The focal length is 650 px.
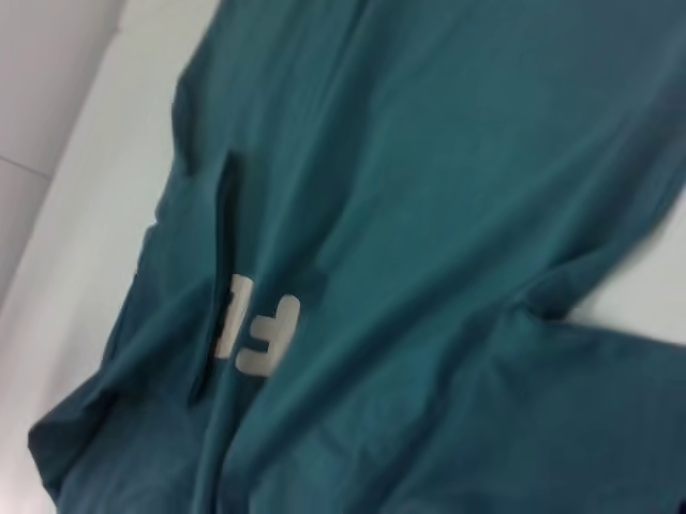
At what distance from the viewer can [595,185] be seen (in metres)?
0.24

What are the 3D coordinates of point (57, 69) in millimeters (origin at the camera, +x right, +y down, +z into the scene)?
(-391, -256, 879)

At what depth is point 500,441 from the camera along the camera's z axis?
235mm

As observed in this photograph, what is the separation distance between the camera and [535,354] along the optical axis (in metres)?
0.24

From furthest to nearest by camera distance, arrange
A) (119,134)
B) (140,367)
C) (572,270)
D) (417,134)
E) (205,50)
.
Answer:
(119,134)
(205,50)
(140,367)
(417,134)
(572,270)

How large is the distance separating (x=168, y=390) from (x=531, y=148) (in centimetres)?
27.6

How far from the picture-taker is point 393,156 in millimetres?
345

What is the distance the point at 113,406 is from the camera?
1.505 feet

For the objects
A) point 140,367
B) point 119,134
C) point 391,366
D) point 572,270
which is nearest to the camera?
point 572,270

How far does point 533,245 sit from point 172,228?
1.037 ft

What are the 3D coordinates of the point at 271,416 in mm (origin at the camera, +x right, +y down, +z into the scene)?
(-38, 77, 322)

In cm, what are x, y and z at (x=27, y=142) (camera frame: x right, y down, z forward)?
(-42.7, -15.6, 86.9)

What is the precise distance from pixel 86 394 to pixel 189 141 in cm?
22.0

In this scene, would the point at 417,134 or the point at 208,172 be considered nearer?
the point at 417,134

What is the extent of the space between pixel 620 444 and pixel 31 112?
869mm

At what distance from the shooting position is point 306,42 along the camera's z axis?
0.46 metres

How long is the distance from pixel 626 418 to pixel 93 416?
373 mm

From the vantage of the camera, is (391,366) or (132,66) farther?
(132,66)

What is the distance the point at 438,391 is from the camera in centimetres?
26.0

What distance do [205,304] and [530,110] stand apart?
241mm

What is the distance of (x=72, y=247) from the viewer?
0.71 metres

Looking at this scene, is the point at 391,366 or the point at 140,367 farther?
the point at 140,367

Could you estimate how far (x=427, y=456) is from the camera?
252 millimetres
